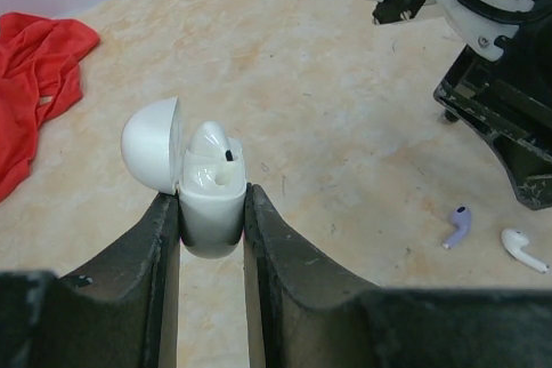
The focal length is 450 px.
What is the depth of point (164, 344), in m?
0.104
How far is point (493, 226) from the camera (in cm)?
30.9
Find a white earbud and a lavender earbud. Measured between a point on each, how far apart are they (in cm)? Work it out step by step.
White earbud: at (514, 240), depth ≈ 29.9 cm
Lavender earbud: at (461, 218), depth ≈ 30.7 cm
Gap in the image plane ≈ 3.5 cm
Depth gap = 30.7 - 29.9 = 0.8 cm
Distance = √(gap in the image plane² + depth gap²) = √(3.5² + 0.8²) = 3.6 cm
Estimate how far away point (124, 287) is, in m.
0.075
